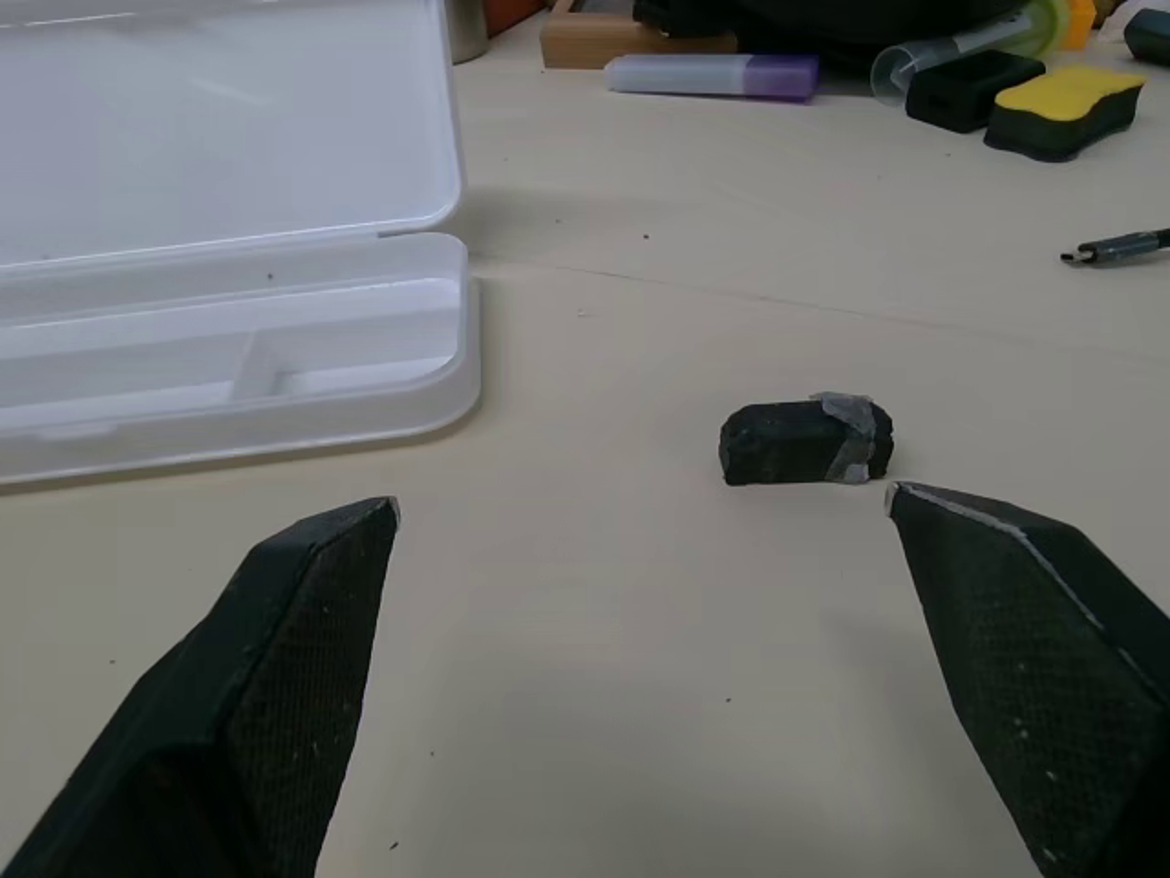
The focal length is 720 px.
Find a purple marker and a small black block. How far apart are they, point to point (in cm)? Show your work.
Purple marker: pixel (708, 75), depth ≈ 38.8 cm
Small black block: pixel (808, 443), depth ≈ 17.2 cm
Difference in the image plane ≈ 19.8 cm
Depth difference = 38.8 - 17.2 = 21.6 cm
Total distance = √(difference in the image plane² + depth difference²) = √(19.8² + 21.6²) = 29.3 cm
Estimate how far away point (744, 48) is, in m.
0.397
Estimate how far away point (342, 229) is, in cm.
27.0
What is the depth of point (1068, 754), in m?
0.066
